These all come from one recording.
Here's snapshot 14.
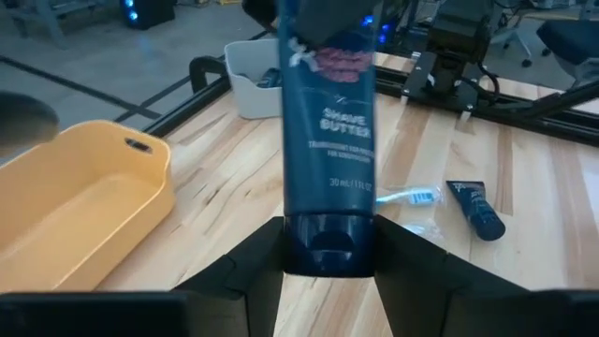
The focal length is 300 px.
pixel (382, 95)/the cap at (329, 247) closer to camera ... the cap at (329, 247)
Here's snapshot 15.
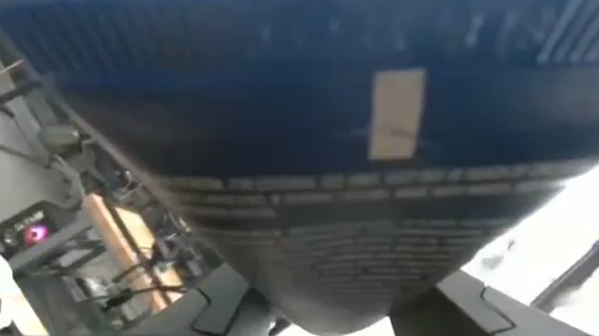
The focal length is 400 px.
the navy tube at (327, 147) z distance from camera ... 4.6 centimetres
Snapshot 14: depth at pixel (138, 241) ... 32.0 centimetres
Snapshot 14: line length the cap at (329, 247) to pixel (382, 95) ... 52.9 centimetres
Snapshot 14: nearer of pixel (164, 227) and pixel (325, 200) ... pixel (325, 200)
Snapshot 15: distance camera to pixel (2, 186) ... 312.5 centimetres
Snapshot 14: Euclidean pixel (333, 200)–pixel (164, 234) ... 30.3 centimetres
